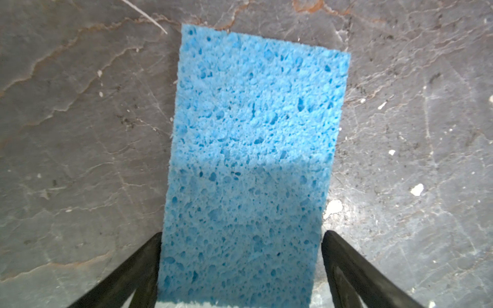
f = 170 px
### to get to the light blue sponge at pixel (261, 90), which way does the gripper go and how far on each axis
(Unit: m)
0.01m right, 0.07m up, 0.02m forward.

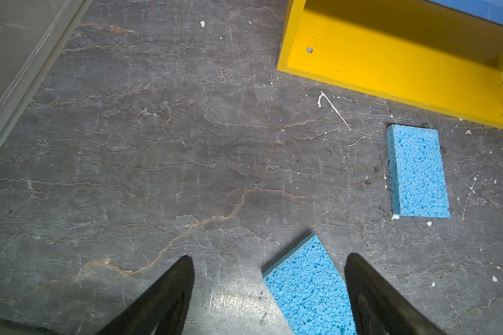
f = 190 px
### to get to the white scrap at pixel (322, 94), which way does the gripper go and how far on each axis
(Unit: m)
0.08m right, 0.04m up, 0.23m forward.

